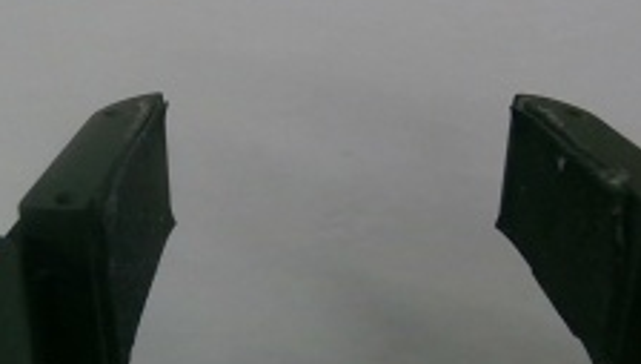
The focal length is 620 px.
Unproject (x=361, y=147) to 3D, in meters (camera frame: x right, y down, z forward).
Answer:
(0.010, -0.009, 0.156)

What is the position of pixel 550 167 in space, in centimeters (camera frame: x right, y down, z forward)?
(3.2, -0.2, 8.7)

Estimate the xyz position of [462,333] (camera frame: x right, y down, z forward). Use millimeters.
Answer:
(29, 31, 131)

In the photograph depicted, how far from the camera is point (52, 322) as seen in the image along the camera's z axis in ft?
0.239

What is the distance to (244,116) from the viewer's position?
0.162 meters

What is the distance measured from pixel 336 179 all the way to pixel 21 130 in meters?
0.084

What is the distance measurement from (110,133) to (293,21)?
105mm

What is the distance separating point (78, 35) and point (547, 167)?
0.144 meters

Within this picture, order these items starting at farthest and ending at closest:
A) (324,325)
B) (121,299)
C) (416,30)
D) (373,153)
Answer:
(416,30) → (373,153) → (324,325) → (121,299)

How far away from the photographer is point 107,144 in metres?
0.083

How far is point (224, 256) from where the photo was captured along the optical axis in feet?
0.464

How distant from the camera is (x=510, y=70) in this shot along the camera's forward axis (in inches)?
6.61

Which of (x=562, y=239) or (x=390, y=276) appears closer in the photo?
(x=562, y=239)

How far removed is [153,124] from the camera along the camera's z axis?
0.091 m

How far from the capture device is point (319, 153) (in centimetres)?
15.5

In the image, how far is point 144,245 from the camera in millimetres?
86

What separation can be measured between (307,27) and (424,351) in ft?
0.317

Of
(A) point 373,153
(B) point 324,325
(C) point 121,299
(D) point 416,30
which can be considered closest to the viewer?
(C) point 121,299

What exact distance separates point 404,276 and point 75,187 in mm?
83

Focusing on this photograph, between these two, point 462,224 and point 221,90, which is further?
point 221,90

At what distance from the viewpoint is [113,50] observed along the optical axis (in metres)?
0.176

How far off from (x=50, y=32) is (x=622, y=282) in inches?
6.53

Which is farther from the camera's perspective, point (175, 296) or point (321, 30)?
point (321, 30)
